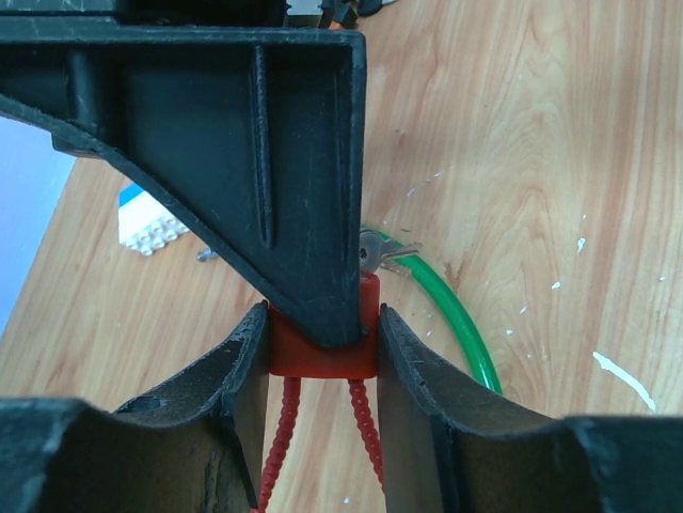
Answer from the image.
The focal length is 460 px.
Is the spot at pixel x=340, y=417 less than 50 centimeters from the camera?
(A) No
(B) Yes
(B)
Which is closer: the spot at pixel x=378, y=30, the spot at pixel x=573, y=79?
(A) the spot at pixel x=378, y=30
(B) the spot at pixel x=573, y=79
(B)
How far back from the lens is the spot at pixel x=245, y=122?
(A) 10.8 centimeters
(B) 22.8 centimeters
(A)
How far would I have to move to get from the spot at pixel x=50, y=327 to the spot at pixel x=393, y=298 in a straight line?
(A) 38.3 centimeters
(B) 20.5 centimeters
(A)
Check whether the distance from the camera to the spot at pixel x=441, y=229 is below 60 centimeters.
(A) Yes
(B) No
(A)
How far into the scene is the spot at pixel x=393, y=298, counting from the camera?
(A) 29.3 centimeters
(B) 19.4 centimeters
(A)
How far is it from the spot at pixel x=245, y=122 over to the spot at pixel x=441, y=229?
(A) 5.7 centimeters
(B) 38.5 centimeters
(C) 10.8 centimeters
(D) 20.4 centimeters
(D)
Find the distance between the spot at pixel x=378, y=30 and the spot at pixel x=340, y=417.
(A) 62.2 centimeters
(B) 30.1 centimeters
(C) 128.6 centimeters
(B)
